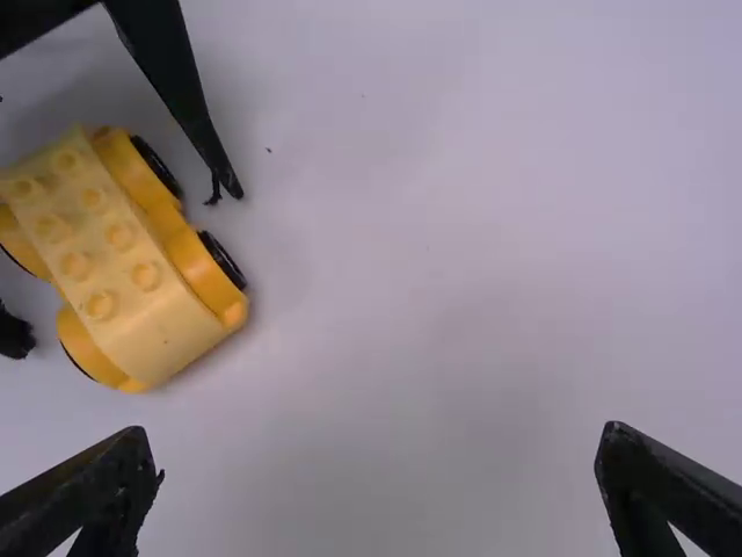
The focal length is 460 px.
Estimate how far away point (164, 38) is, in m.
0.135
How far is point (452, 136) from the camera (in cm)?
20.0
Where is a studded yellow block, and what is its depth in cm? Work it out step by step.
Pixel: (91, 221)
Edge pixels: (37, 153), (186, 365)
Size in pixels = √((186 − 37)² + (365 − 153)²) = 259 px
True size ≈ 8.7 cm
Depth = focal length × true size ÷ size in pixels = 460 × 8.7 ÷ 259 = 15.5 cm
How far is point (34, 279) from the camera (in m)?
0.181
